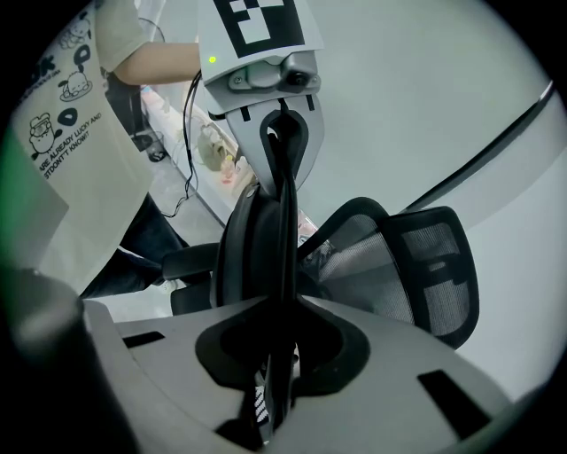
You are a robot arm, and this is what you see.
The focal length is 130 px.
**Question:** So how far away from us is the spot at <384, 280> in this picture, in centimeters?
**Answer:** I'd estimate 29.8 centimeters.

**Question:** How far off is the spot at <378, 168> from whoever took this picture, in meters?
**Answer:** Around 0.448 meters.

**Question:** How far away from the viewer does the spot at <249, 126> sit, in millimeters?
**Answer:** Around 107 millimeters.

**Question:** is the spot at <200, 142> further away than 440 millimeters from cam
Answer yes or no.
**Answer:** Yes

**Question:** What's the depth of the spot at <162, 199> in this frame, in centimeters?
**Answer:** Its depth is about 94.9 centimeters.

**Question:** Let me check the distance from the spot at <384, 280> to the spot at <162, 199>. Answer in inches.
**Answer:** About 61.6 inches.

